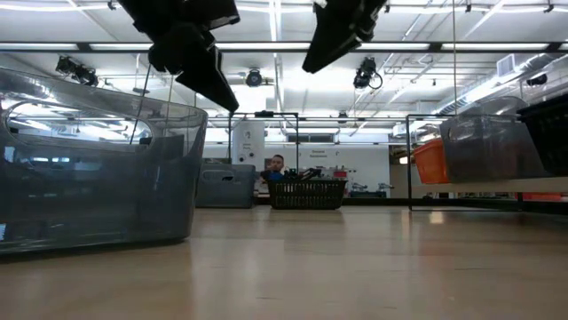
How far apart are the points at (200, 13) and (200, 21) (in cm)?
1.0
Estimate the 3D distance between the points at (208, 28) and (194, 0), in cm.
4.2
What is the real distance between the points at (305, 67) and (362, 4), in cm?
11.6
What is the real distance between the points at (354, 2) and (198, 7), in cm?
17.6
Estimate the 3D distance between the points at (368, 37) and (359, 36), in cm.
3.7
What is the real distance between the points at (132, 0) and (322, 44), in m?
0.22
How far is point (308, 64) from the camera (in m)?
0.38
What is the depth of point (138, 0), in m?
0.32
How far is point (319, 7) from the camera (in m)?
0.33
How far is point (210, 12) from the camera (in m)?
0.33
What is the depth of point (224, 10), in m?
0.34
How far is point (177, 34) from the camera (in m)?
0.27
